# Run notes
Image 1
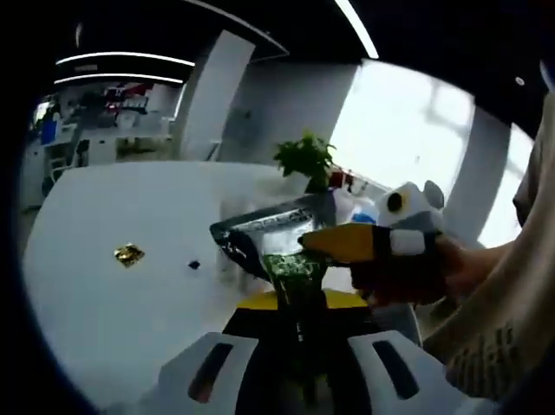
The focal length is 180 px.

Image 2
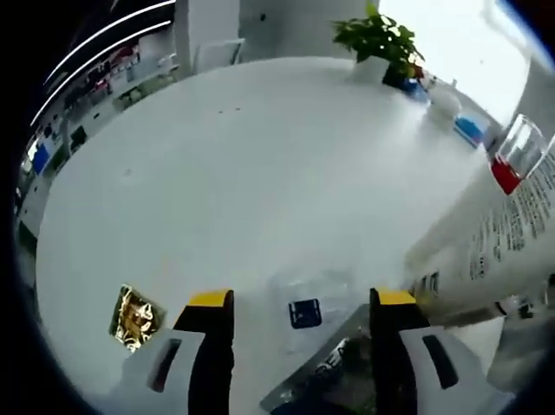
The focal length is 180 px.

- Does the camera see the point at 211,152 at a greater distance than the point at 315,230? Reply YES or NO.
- YES.
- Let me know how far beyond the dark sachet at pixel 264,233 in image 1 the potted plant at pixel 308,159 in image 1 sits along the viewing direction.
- 34.3 inches.
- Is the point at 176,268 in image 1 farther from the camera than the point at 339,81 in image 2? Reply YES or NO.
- NO.
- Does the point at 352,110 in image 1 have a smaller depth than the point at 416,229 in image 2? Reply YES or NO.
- NO.
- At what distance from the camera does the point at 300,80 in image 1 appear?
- 96.0 inches.
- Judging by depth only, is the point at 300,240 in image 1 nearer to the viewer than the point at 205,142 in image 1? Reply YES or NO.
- YES.
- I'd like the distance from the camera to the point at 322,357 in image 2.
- 4.2 inches.
